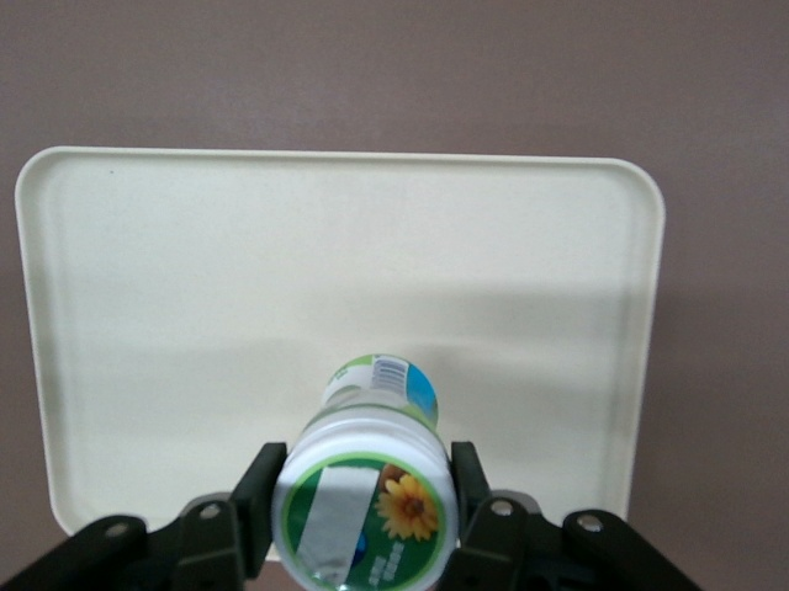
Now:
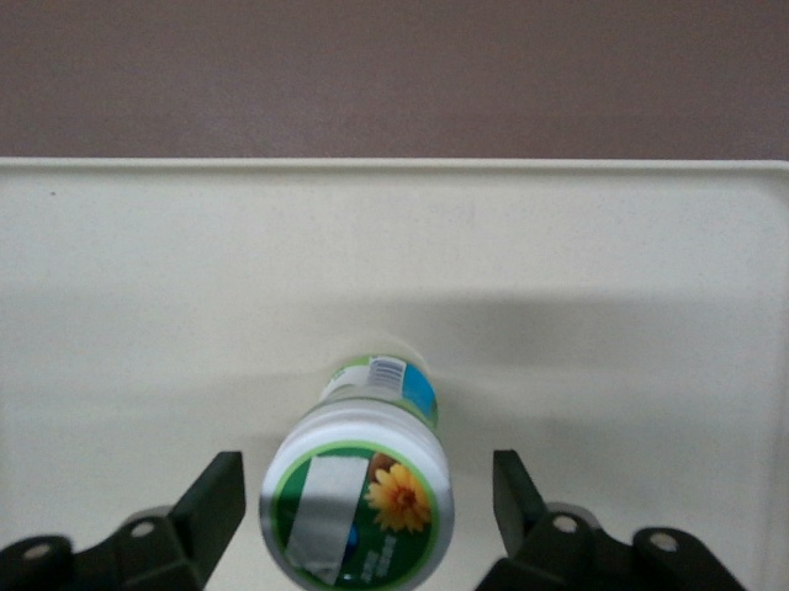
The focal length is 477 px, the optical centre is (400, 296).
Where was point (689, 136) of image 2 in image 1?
[563, 135]
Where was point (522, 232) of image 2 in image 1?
[442, 204]
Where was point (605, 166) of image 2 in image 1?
[501, 157]
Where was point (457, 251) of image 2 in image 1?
[396, 217]
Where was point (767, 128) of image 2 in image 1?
[619, 131]
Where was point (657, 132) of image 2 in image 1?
[540, 132]
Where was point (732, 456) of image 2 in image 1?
[594, 368]
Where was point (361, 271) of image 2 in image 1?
[328, 231]
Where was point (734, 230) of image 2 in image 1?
[594, 205]
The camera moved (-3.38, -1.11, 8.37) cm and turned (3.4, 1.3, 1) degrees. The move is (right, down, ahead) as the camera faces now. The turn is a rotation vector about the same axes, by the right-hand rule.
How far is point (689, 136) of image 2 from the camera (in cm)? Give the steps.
Match in image 1: (563, 135)
Lens distortion: small
Corrected for the turn = (563, 135) rotated by (-3.4, -1.3, -1) degrees = (546, 164)
Parallax in x = 546 − 689 = -143 px
Pixels from centre = 546 − 400 = 146 px
Depth = (focal length × move right − pixels from centre × move ahead) ÷ parallax = (477 × (-3.38) − 146 × 8.37) ÷ (-143) = (-1612.26 − 1222.02) ÷ (-143) = -2834.28 ÷ (-143) = 19.8 cm
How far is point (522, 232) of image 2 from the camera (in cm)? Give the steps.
Match in image 1: (442, 204)
Lens distortion: small
Corrected for the turn = (442, 204) rotated by (-3.4, -1.3, -1) degrees = (429, 233)
Parallax in x = 429 − 522 = -93 px
Pixels from centre = 429 − 400 = 29 px
Depth = (focal length × move right − pixels from centre × move ahead) ÷ parallax = (477 × (-3.38) − 29 × 8.37) ÷ (-93) = (-1612.26 − 242.73) ÷ (-93) = -1854.99 ÷ (-93) = 19.9 cm
